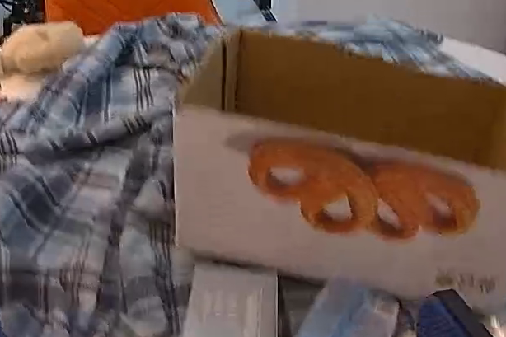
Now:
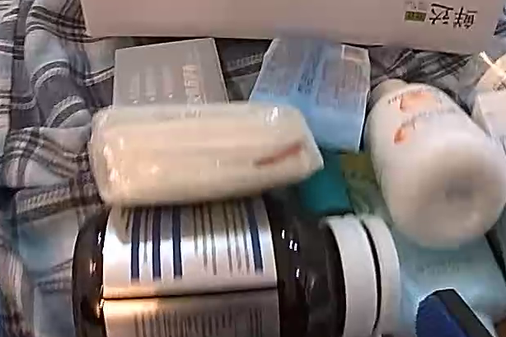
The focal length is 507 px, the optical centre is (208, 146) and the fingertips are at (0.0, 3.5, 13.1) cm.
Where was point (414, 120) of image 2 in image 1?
out of view
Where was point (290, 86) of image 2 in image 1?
out of view
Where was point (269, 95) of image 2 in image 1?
out of view
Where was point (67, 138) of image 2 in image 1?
[143, 331]
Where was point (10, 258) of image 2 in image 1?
out of view
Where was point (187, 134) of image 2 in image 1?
out of view
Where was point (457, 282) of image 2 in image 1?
out of view
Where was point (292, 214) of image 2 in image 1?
out of view
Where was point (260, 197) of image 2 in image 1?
out of view
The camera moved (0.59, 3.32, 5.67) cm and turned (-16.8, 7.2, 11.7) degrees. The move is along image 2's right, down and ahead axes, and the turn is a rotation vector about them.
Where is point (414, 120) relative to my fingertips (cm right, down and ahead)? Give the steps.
Same point in image 1: out of view, so can't triangulate
Estimated depth ≈ 14.5 cm
Right of the camera ≈ 6.3 cm
Down from the camera ≈ -0.8 cm
Offset = (right, down, depth) − fingertips = (6.3, -0.8, 14.5) − (0.0, 3.5, 13.1) = (6.3, -4.3, 1.4) cm
Between the fingers? no
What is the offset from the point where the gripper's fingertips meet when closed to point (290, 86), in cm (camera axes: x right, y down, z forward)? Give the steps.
Same point in image 1: out of view, so can't triangulate
Estimated depth ≈ 17.9 cm
Right of the camera = (x − centre x) × depth / focal length = (290 − 208) × 17.9 / 507 = 2.9 cm
Down from the camera = (y − centre y) × depth / focal length = (86 − 146) × 17.9 / 507 = -2.1 cm
Offset = (right, down, depth) − fingertips = (2.9, -2.1, 17.9) − (0.0, 3.5, 13.1) = (2.9, -5.6, 4.8) cm
Between the fingers? no
